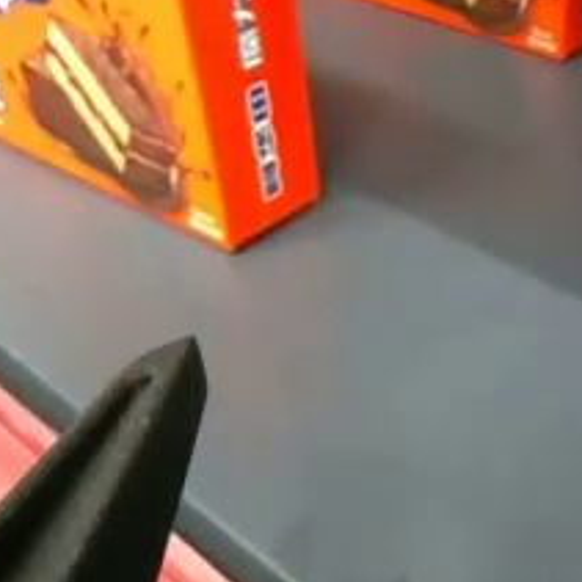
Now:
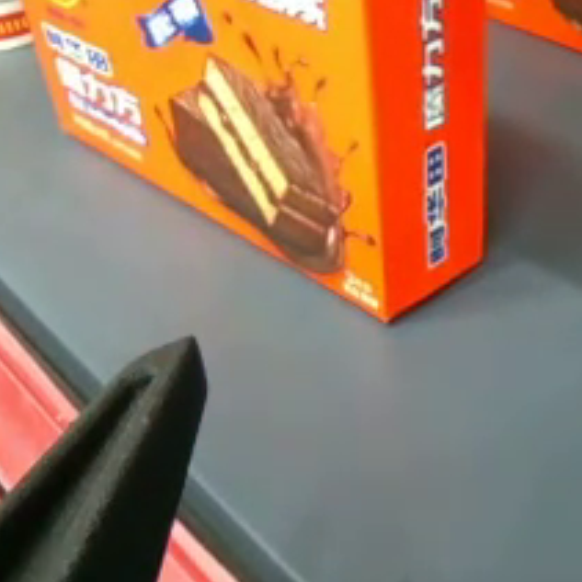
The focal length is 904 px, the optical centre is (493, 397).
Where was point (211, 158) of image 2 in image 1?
[62, 114]
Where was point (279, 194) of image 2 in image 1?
[125, 141]
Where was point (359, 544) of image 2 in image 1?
[200, 433]
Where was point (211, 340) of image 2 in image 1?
[68, 277]
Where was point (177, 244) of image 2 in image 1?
[38, 198]
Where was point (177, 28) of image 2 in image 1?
out of view
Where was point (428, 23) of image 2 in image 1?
out of view
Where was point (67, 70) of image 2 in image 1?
out of view
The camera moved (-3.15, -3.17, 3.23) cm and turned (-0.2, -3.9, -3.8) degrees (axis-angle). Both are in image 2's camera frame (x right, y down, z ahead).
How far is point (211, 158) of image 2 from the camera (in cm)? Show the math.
In image 1: (62, 114)
Lens distortion: small
Corrected for the turn = (62, 114) rotated by (0.2, 3.9, 3.8) degrees = (154, 93)
Shift in y = 93 − 158 = -65 px
Pixels from centre = 93 − 397 = -304 px
Depth = (focal length × move down − pixels from centre × move ahead) / shift = (904 × (-3.17) − (-304) × 3.23) / (-65) = (-2865.68 − (-981.92)) / (-65) = -1883.76 / (-65) = 29.0 cm
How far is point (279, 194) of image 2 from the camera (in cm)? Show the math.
In image 1: (125, 141)
Lens distortion: small
Corrected for the turn = (125, 141) rotated by (0.2, 3.9, 3.8) degrees = (212, 123)
Shift in y = 123 − 194 = -71 px
Pixels from centre = 123 − 397 = -274 px
Depth = (focal length × move down − pixels from centre × move ahead) / shift = (904 × (-3.17) − (-274) × 3.23) / (-71) = (-2865.68 − (-885.02)) / (-71) = -1980.66 / (-71) = 27.9 cm
